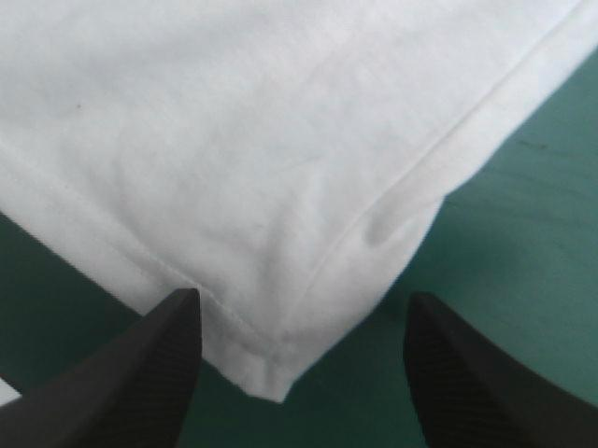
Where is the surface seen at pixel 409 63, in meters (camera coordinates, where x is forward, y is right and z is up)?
(0.118, 0.028, 0.036)

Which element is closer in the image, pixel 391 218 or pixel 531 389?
pixel 531 389

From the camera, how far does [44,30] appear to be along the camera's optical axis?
123 mm

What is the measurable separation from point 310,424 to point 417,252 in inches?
2.47

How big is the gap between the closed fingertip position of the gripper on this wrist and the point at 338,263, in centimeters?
1.9

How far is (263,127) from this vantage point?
4.86 inches

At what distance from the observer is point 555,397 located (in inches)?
2.93

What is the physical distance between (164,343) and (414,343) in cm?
5.9

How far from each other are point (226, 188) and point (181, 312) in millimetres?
37

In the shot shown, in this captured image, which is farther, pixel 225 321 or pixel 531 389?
pixel 225 321

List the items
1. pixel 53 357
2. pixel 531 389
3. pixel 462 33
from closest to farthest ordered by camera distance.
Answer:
pixel 531 389 < pixel 462 33 < pixel 53 357

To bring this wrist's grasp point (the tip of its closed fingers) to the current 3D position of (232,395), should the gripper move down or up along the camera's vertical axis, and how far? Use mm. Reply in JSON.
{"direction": "down", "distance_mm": 27}

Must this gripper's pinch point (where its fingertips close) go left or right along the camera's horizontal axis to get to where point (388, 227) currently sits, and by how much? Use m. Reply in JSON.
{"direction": "right", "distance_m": 0.023}

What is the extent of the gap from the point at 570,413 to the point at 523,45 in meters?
0.084

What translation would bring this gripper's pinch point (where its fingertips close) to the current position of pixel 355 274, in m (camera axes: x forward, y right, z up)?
(0.006, 0.015, 0.012)

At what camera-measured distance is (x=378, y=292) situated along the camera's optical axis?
12.9 centimetres

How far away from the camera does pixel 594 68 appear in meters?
0.115

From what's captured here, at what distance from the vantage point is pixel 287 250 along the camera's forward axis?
0.125 m

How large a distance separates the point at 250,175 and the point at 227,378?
62 millimetres

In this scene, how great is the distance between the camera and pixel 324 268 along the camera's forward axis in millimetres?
127

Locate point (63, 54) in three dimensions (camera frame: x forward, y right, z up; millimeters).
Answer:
(124, -63, 39)

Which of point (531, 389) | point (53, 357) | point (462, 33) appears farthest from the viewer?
point (53, 357)

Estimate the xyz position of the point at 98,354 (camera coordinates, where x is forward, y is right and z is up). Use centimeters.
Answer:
(8.6, -3.7, -2.8)

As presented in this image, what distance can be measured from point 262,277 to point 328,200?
0.029 m

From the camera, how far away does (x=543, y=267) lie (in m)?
0.125

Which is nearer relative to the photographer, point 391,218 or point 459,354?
point 459,354

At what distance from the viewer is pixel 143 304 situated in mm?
136
